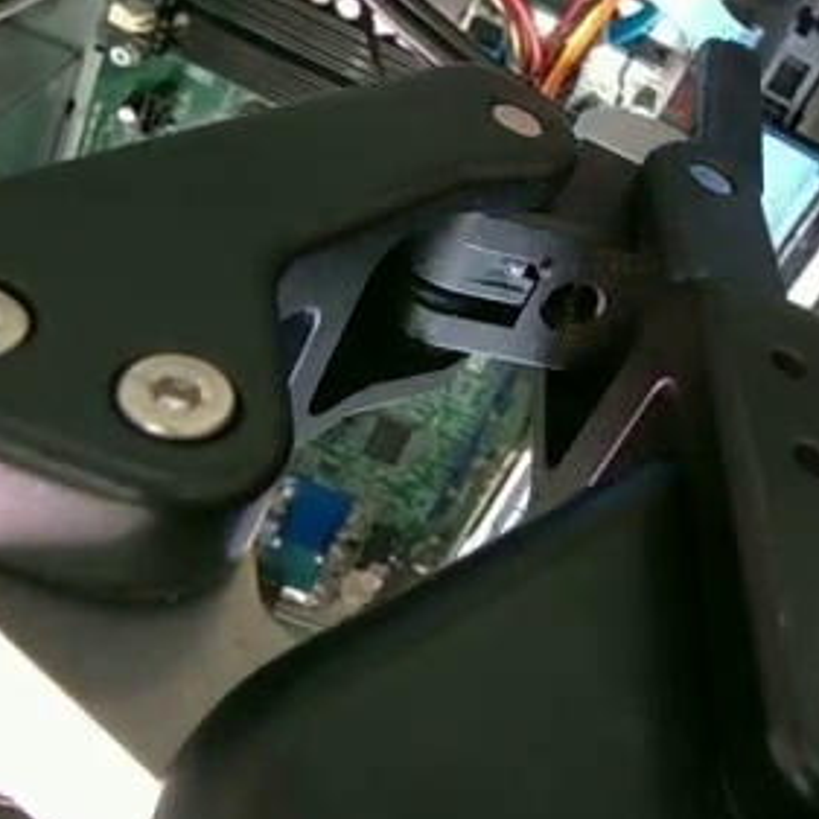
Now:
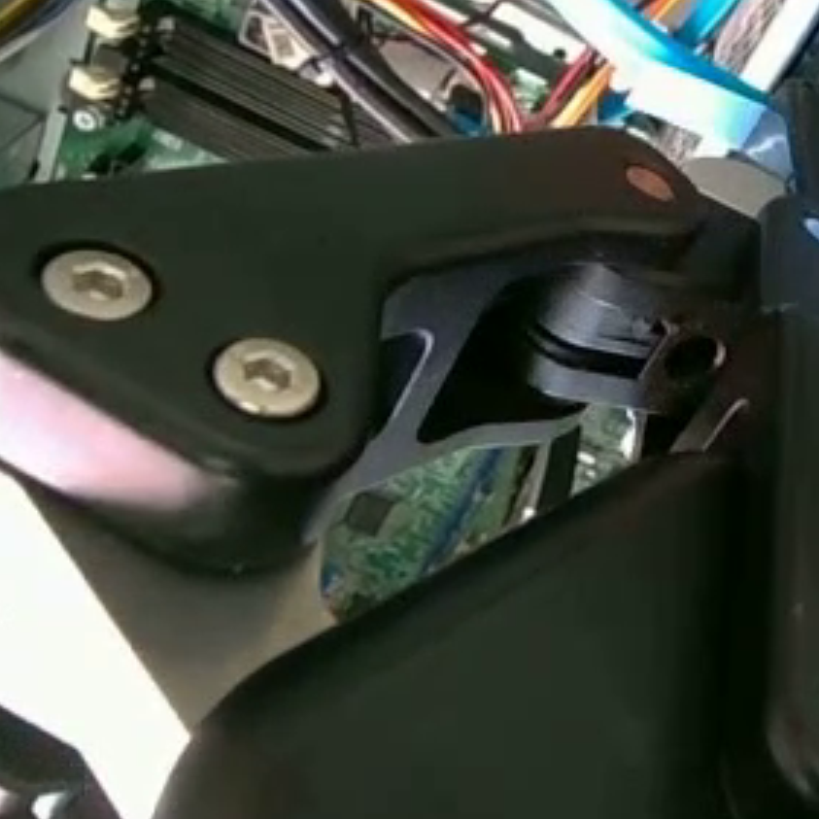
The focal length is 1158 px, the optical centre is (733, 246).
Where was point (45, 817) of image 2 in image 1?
hidden
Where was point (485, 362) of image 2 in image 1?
moved
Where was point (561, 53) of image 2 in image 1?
out of view
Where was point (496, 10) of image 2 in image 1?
out of view
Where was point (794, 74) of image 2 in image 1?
out of view
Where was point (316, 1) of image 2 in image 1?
out of view
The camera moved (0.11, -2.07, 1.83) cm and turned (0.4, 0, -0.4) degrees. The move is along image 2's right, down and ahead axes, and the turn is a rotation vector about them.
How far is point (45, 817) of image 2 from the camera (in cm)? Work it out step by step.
Same point in image 1: hidden, so can't triangulate
Depth ≈ 32.5 cm
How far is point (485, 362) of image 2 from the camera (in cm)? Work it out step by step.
Same point in image 1: it moved, so can't triangulate
Depth ≈ 11.0 cm
